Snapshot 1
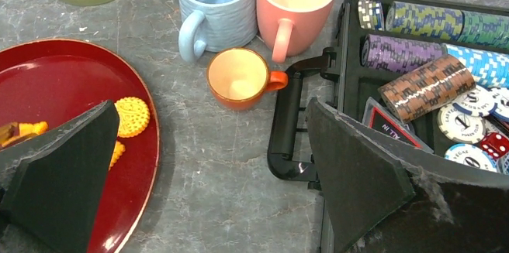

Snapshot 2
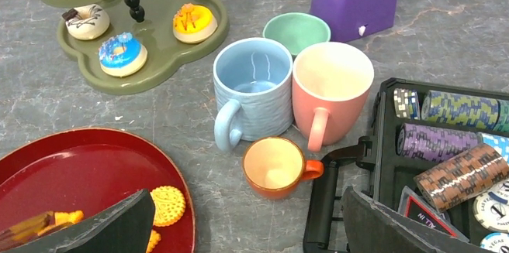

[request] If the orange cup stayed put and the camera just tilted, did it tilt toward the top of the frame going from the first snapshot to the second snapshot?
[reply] yes
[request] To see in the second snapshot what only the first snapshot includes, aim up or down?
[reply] down
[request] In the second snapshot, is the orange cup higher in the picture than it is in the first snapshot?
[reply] no
